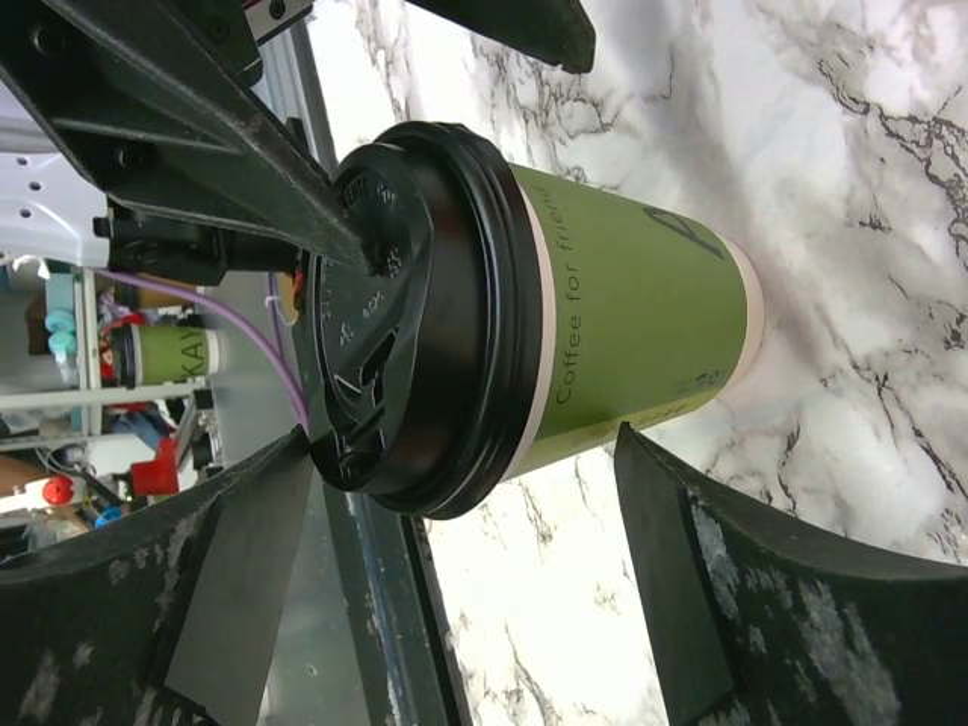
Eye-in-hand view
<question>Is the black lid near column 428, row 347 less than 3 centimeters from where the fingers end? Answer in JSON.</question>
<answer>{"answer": false}</answer>
